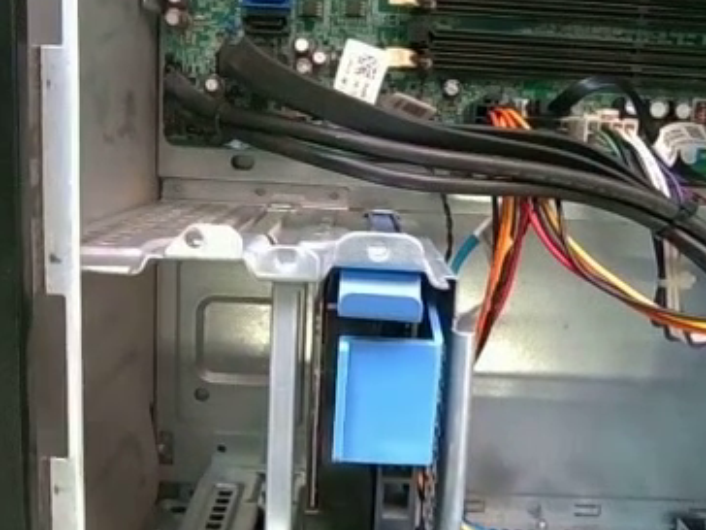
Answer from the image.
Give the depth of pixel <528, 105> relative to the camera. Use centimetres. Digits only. 27.2
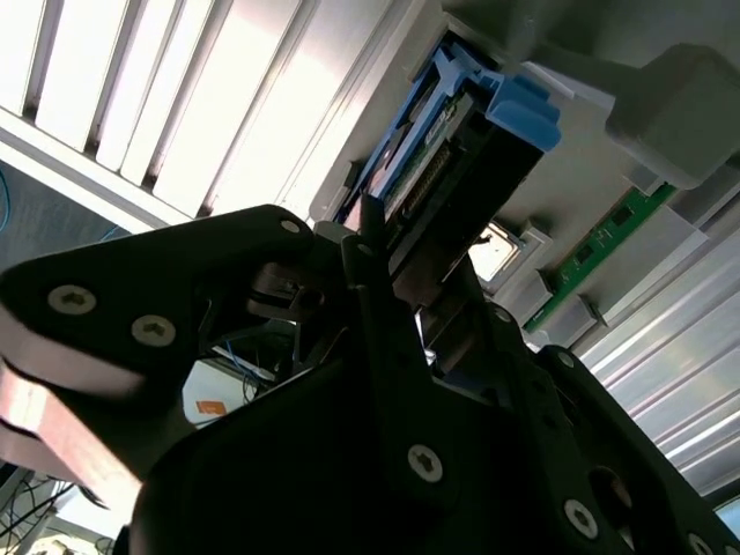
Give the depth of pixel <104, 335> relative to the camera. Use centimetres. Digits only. 6.5
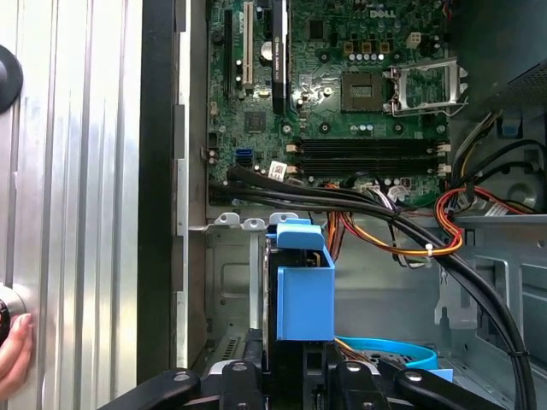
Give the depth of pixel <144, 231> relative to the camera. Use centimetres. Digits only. 18.8
